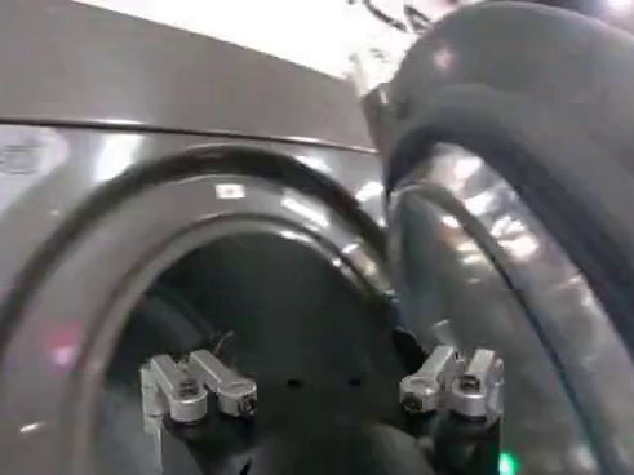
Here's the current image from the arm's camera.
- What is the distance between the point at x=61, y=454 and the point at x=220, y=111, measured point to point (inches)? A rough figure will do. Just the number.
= 14
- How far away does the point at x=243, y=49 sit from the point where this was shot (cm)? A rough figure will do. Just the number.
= 54
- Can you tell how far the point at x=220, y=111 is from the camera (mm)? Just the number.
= 475
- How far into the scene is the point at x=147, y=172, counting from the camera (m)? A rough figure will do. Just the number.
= 0.38
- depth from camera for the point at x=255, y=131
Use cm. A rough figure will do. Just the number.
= 51
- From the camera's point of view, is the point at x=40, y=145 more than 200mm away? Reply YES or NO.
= YES
